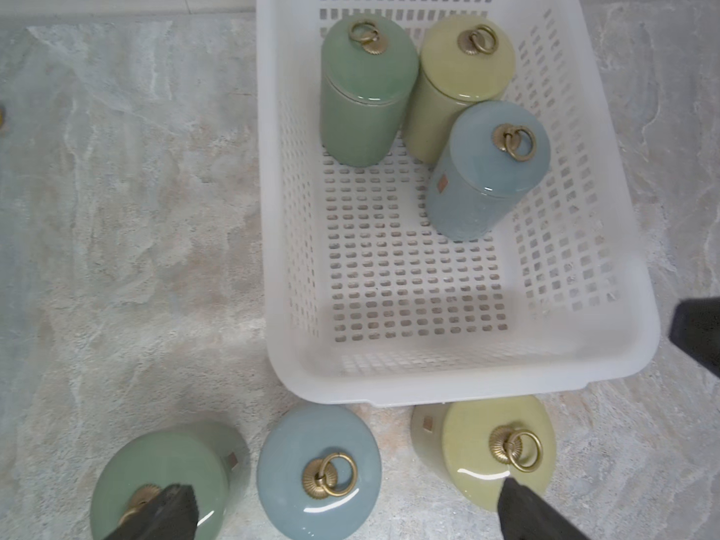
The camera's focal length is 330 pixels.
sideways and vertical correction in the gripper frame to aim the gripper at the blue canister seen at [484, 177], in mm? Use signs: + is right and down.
103, -56
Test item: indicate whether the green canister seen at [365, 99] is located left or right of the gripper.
right
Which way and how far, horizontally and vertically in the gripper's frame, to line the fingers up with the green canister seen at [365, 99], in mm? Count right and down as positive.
13, -106
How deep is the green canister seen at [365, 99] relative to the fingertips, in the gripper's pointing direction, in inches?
9.4
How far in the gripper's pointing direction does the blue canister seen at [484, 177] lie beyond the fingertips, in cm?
20.4
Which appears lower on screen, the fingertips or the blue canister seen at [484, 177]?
the fingertips
